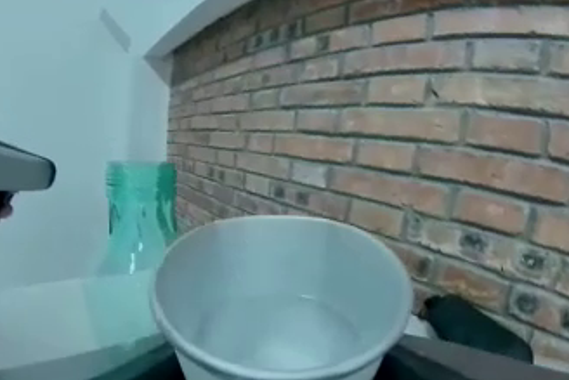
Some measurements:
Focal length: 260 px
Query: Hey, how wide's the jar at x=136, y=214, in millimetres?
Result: 59 millimetres wide.
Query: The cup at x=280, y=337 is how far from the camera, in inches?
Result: I'd estimate 4.0 inches.
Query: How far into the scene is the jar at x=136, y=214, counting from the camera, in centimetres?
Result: It's roughly 20.4 centimetres from the lens.
